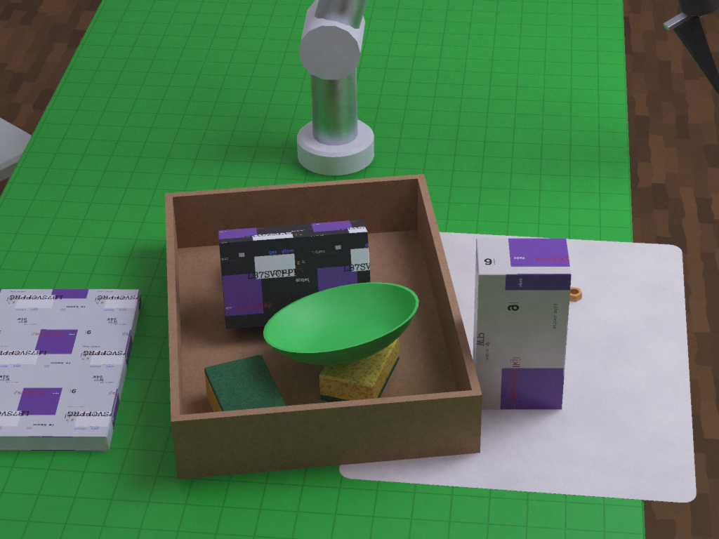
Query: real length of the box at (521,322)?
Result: Maybe 0.18 m.
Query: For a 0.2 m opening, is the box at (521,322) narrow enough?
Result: yes
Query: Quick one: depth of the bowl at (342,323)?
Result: That's 1.75 m.
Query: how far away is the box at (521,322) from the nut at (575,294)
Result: Around 0.23 m, point to point.
